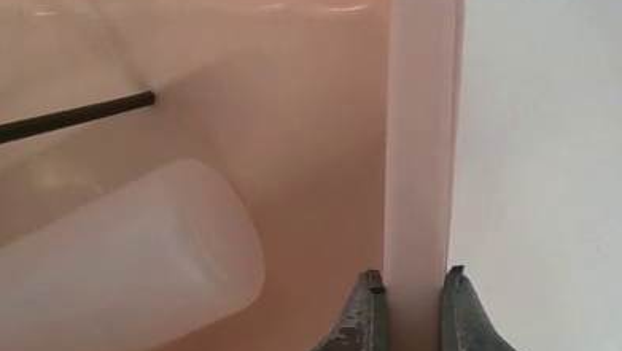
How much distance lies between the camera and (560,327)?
0.261 meters

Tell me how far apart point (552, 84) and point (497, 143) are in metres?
0.031

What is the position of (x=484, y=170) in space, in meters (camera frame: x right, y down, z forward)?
(0.069, -0.002, 0.265)

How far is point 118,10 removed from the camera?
0.256 m

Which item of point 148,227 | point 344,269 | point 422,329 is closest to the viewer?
point 422,329

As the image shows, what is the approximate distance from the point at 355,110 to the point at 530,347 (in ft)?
0.391

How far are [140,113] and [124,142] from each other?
0.039 ft

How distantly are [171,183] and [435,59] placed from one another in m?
0.133

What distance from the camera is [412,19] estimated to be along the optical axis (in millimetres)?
118

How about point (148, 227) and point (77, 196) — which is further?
point (77, 196)

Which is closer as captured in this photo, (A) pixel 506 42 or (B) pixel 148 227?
(B) pixel 148 227

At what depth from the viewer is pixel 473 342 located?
0.321ft

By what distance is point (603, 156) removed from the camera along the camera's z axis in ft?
0.833

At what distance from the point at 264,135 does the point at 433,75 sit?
0.443ft

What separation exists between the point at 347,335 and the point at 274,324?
151mm

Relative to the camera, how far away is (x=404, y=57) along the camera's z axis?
4.67 inches

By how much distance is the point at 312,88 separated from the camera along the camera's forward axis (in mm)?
244

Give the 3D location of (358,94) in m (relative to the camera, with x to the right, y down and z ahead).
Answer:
(0.017, -0.028, 0.242)

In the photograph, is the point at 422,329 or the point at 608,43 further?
the point at 608,43

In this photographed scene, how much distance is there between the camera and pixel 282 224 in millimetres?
248

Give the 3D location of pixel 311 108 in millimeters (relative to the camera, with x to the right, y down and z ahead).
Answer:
(1, -23, 245)

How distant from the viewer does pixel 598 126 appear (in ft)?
0.832

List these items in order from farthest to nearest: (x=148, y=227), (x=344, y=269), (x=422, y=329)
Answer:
(x=344, y=269) → (x=148, y=227) → (x=422, y=329)
